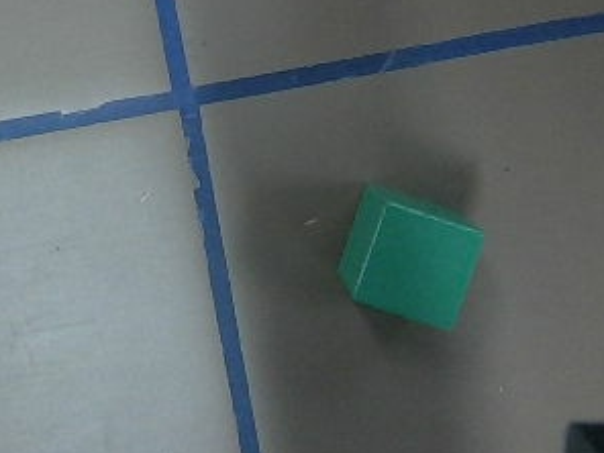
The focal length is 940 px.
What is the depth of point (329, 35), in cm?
47.3
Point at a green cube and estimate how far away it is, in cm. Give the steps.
Position in the image: (409, 260)
Edges: (350, 238), (471, 277)
Size in the image = sqrt((471 - 350)^2 + (277 - 238)^2) = 127 px
Actual size ≈ 5.8 cm
Depth = focal length * actual size / size in the image = 940 * 5.8 / 127 = 42.9 cm
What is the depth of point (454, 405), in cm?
49.2
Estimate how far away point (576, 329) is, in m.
0.49
